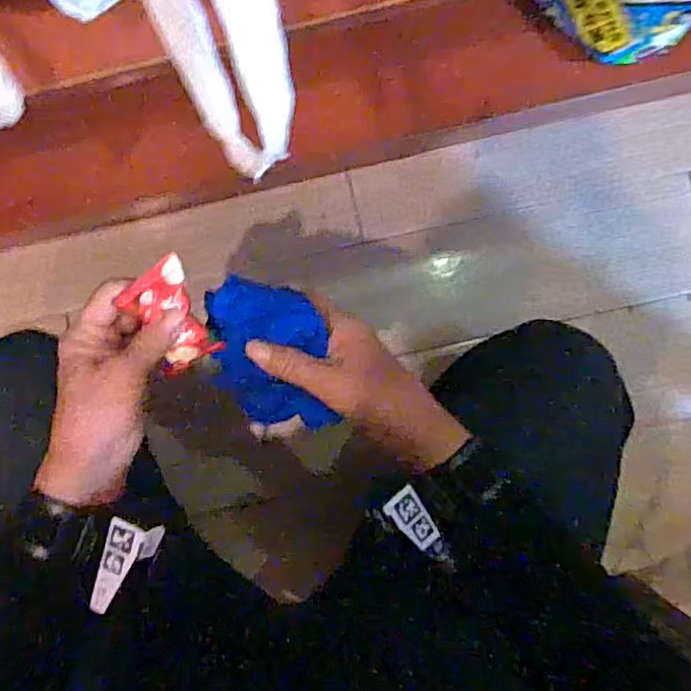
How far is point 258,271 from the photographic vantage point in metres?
0.84

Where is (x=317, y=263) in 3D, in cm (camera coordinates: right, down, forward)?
(-4.7, -11.3, 84.8)

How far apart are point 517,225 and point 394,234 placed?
0.541ft

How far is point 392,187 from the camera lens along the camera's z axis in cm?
84.1

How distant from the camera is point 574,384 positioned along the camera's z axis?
2.096 feet

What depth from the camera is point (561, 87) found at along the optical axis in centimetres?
80.8

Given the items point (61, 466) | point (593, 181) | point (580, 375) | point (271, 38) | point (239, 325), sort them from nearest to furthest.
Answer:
point (271, 38), point (61, 466), point (239, 325), point (580, 375), point (593, 181)

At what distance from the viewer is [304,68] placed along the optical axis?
0.76m

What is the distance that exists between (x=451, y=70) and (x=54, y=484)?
25.98 inches

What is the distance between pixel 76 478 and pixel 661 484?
0.74 m

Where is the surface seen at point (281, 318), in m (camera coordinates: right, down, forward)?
(-0.049, -0.021, 0.443)

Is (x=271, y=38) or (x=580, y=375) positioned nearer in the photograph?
(x=271, y=38)

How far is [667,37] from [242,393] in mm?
619

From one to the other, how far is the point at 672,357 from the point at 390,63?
0.51m

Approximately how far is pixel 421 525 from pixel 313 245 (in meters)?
0.50

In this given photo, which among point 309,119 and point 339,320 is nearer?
point 339,320

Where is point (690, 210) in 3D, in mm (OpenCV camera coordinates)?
(417, -173, 865)

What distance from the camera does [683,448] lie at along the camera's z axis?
875 millimetres

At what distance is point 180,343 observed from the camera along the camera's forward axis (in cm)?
43.1

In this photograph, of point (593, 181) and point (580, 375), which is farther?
point (593, 181)

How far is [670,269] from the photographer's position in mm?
868

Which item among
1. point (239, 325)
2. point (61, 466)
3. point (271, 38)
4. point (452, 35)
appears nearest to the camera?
point (271, 38)

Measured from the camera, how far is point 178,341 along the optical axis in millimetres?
429
